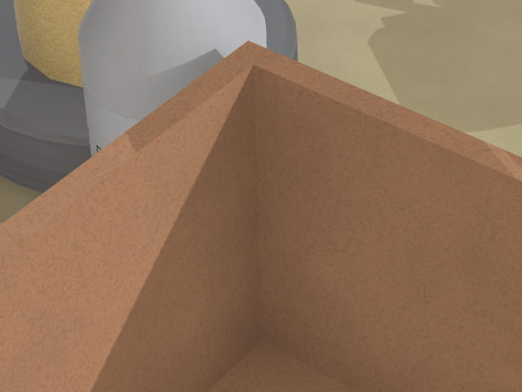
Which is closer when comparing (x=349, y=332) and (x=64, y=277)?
(x=64, y=277)

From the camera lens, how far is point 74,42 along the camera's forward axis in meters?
0.637

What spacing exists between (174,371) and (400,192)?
0.330 ft

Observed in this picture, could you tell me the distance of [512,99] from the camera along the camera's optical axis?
69.8 cm

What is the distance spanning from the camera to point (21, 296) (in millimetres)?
462

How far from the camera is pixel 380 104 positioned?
1.625 feet

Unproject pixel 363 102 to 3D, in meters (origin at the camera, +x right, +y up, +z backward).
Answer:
(0.030, 0.027, -0.496)

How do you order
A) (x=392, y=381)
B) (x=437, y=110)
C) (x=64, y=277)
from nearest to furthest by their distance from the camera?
(x=64, y=277), (x=392, y=381), (x=437, y=110)

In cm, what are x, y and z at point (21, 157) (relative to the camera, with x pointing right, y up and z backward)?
(-9.1, 1.5, -64.4)

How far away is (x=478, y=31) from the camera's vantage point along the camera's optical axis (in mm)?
736

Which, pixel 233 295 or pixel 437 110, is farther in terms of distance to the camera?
pixel 437 110

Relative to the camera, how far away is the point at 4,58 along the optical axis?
666 mm

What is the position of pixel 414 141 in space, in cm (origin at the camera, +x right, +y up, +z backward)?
(4.4, 1.6, -48.5)

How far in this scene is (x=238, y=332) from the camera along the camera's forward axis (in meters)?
0.571

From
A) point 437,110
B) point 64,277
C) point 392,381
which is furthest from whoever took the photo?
point 437,110

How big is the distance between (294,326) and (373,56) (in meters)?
0.188

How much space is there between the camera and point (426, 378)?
1.771 feet

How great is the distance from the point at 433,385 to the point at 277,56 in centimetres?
11.6

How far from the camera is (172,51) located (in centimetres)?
52.3

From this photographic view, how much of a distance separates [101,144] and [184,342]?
0.071 metres

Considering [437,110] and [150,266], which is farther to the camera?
[437,110]

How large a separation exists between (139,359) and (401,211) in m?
0.094

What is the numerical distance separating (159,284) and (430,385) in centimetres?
9.4
